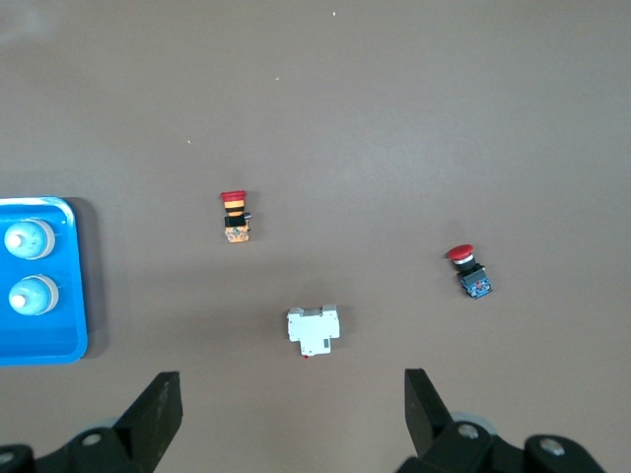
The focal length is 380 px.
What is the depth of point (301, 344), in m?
0.582
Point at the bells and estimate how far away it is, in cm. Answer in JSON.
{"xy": [27, 238], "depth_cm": 57.2}
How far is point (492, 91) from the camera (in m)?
0.572
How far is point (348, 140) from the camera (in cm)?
58.5
